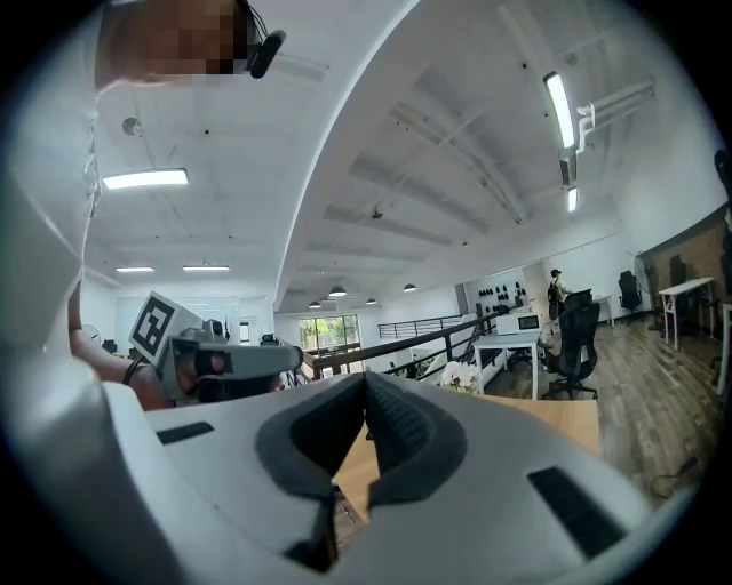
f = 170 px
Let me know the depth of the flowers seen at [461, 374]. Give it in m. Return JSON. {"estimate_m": 0.5}
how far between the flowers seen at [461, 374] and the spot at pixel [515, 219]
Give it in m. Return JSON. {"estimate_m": 5.8}
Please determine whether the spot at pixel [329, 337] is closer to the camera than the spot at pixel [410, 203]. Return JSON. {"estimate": false}
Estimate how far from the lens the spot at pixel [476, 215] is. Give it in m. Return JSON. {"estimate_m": 4.0}
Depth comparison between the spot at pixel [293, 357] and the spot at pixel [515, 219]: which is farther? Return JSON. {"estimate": "spot at pixel [515, 219]"}
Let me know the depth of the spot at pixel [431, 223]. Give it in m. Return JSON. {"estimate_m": 4.4}
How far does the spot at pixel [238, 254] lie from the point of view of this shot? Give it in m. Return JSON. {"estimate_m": 4.5}
